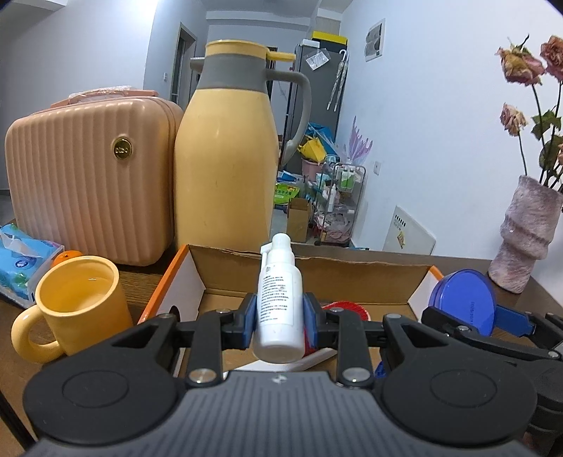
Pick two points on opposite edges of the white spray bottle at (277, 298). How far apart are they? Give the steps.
Actual span: about 2.5 cm
Edge pixels: (256, 298), (303, 298)
Span in the image = 303 - 256 = 47 px
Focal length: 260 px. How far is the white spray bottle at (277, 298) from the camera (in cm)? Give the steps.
Distance from the camera = focal length * actual span / span in the image = 260 * 2.5 / 47 = 13.8 cm
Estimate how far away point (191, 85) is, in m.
3.368
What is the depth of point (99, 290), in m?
0.236
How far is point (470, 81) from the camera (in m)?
0.728
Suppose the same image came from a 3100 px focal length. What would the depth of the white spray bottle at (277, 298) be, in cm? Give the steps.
Distance from the camera = focal length * actual span / span in the image = 3100 * 2.5 / 47 = 164.9 cm
